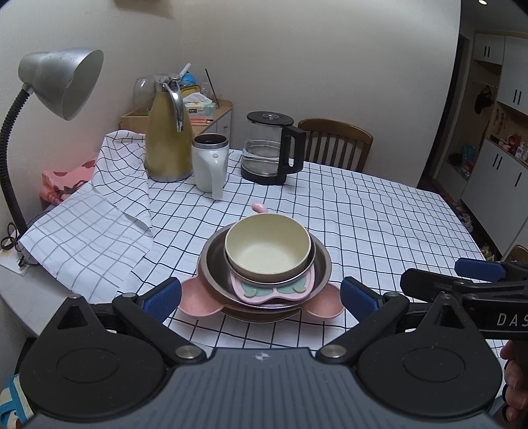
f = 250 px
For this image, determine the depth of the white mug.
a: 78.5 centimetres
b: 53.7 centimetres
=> b
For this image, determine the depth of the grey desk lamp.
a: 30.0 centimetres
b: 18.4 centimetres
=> a
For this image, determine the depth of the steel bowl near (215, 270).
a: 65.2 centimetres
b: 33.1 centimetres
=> b
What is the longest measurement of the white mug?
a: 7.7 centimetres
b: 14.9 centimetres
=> b
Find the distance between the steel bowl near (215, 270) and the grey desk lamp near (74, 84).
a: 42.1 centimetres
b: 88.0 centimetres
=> a
